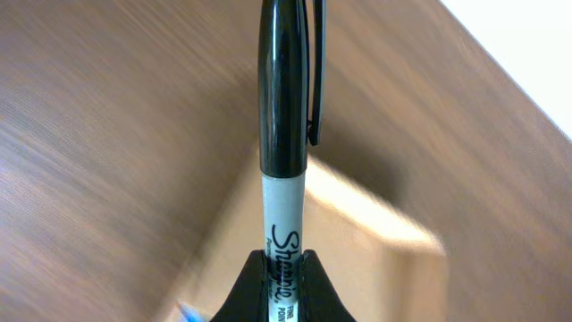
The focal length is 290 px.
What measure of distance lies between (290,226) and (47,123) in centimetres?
29.8

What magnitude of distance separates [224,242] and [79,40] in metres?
0.240

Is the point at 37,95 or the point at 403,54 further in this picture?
the point at 403,54

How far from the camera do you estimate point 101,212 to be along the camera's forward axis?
11.05 inches

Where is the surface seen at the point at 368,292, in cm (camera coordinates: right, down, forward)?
(7.5, 12.0, 26.6)

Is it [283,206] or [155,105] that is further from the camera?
[155,105]

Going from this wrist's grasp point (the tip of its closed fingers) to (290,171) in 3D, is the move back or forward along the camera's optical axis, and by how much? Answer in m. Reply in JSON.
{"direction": "back", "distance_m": 0.021}

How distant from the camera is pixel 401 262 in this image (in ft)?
0.968

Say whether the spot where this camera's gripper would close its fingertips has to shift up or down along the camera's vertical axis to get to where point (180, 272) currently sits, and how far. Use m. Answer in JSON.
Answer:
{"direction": "down", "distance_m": 0.080}

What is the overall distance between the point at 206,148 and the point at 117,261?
141mm

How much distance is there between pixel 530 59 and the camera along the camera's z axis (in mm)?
334

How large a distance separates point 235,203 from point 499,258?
13.73 inches

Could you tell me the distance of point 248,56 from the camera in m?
0.302

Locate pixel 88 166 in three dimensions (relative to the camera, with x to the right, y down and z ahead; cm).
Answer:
(-19.1, 0.5, 27.6)

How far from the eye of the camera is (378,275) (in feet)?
0.908

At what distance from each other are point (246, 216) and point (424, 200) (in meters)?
0.213

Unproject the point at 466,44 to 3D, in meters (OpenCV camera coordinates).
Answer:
(0.220, -0.144, 0.352)

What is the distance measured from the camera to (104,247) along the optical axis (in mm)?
282

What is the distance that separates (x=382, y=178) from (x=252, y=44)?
0.207m

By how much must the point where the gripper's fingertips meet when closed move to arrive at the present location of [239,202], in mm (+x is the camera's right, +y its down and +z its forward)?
(-50, 9, 211)

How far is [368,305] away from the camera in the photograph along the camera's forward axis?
264 mm

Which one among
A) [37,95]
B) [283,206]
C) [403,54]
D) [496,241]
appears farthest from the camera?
[496,241]

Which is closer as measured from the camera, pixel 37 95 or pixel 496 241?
pixel 37 95

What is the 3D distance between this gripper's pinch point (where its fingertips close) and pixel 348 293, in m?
0.190

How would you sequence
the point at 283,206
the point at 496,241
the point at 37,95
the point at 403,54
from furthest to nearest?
the point at 496,241 > the point at 403,54 > the point at 37,95 > the point at 283,206

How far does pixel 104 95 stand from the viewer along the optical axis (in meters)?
0.276

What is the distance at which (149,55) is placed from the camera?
0.283 m
